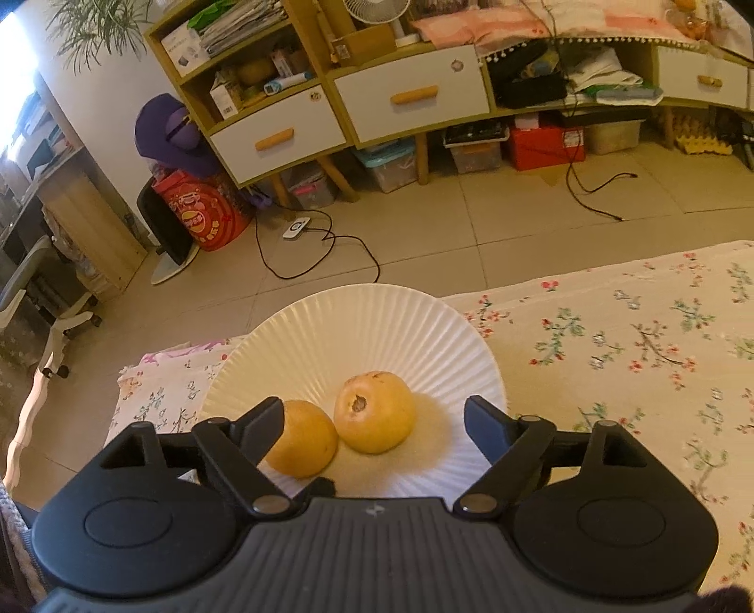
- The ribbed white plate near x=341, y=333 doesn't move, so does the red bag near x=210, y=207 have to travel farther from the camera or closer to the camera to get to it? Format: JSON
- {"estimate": "closer"}
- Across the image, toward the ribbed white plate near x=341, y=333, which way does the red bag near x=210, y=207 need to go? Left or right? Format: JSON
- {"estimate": "right"}
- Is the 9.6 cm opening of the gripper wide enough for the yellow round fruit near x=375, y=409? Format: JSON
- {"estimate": true}
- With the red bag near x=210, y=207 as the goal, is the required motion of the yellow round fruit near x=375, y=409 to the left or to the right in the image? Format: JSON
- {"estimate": "left"}
